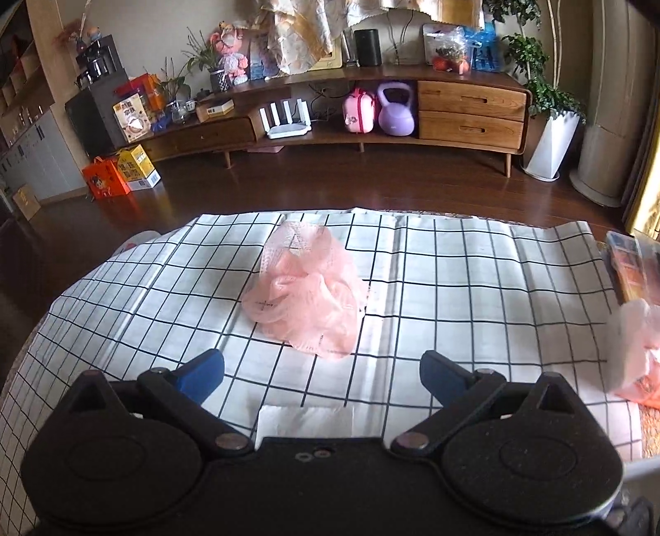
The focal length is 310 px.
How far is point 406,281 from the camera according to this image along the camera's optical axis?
0.330 metres

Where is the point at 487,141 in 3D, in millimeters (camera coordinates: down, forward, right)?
(-623, 1138, 733)

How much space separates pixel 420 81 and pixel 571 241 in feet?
3.513

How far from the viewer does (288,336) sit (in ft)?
0.869

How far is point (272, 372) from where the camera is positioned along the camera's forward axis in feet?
0.928

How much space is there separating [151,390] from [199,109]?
1.756 meters

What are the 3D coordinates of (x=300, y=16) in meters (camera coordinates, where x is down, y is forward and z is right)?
(-1.267, 1.068, -0.112)

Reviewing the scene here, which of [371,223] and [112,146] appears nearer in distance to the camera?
[371,223]

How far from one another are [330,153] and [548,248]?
1.420m

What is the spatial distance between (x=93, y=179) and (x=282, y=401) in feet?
8.232

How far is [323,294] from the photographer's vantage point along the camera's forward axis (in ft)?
0.773

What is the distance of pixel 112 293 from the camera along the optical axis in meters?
0.402

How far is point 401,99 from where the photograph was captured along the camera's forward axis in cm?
118.6

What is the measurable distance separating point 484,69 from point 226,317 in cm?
160.1

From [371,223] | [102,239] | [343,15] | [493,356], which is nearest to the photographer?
[493,356]

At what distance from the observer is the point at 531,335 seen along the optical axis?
0.254 meters

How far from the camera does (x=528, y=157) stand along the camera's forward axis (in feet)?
3.789

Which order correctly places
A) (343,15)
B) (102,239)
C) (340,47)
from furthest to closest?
(102,239), (340,47), (343,15)

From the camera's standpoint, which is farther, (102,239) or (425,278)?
(102,239)

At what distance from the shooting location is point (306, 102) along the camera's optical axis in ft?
4.630

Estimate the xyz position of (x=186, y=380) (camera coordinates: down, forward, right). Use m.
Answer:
(0.036, 0.098, -0.049)

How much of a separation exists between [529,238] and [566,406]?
1.178 ft

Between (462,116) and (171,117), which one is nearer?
(462,116)
